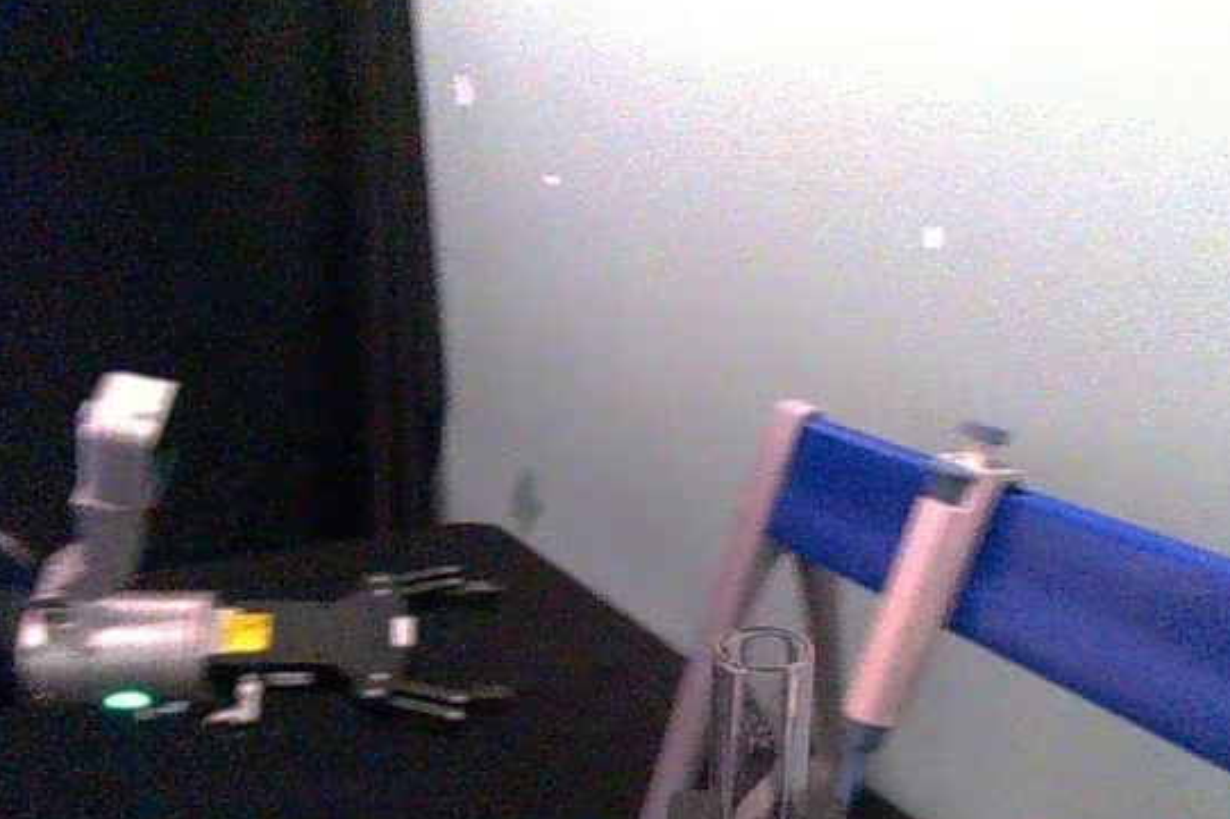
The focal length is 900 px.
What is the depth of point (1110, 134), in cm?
42.2
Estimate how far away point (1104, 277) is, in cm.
43.7
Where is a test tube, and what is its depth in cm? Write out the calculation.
Pixel: (756, 711)
Edge pixels: (717, 813), (801, 813)
Size in the image = 801 - 717 = 84 px
Physical size ≈ 1.3 cm
Depth = focal length × physical size / size in the image = 900 × 1.3 / 84 = 13.9 cm
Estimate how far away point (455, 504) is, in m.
1.105
